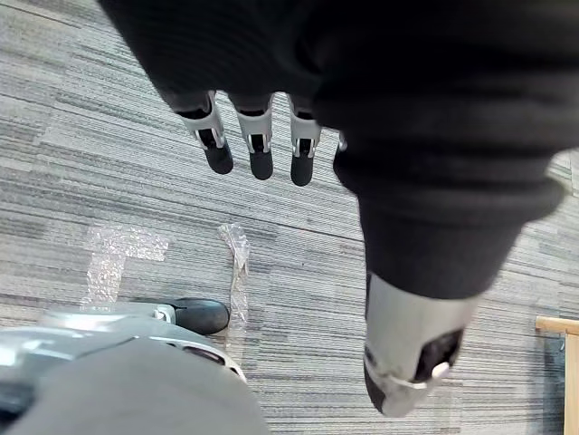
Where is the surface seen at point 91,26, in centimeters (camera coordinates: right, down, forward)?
(-42.1, -41.0, 56.2)

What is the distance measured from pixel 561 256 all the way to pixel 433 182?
4.032 ft

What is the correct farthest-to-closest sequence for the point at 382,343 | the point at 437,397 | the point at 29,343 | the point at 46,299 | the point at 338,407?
the point at 437,397
the point at 338,407
the point at 46,299
the point at 29,343
the point at 382,343

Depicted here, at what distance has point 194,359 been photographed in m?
0.185

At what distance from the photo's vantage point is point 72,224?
1.675ft

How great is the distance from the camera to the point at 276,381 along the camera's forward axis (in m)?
0.585

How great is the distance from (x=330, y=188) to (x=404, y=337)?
627 mm

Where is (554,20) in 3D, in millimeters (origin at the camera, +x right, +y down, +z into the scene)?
(35, -28, 36)

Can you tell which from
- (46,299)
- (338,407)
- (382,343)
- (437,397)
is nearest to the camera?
(382,343)

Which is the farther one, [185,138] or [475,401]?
[475,401]

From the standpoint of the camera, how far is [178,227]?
56.7 centimetres

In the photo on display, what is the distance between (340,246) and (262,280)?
206 millimetres

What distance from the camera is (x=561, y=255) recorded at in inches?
36.06

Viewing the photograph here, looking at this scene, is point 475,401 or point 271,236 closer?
point 271,236

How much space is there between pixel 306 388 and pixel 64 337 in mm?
533

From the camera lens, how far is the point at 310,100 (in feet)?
0.202

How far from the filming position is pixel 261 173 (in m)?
0.197

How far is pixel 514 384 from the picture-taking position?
78.3 cm

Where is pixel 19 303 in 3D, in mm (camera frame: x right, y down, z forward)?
(-478, 133, 471)

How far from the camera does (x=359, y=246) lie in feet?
2.259

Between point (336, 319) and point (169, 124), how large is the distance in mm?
569

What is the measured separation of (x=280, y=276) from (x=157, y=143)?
0.384 m

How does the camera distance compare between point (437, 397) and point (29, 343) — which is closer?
point (29, 343)
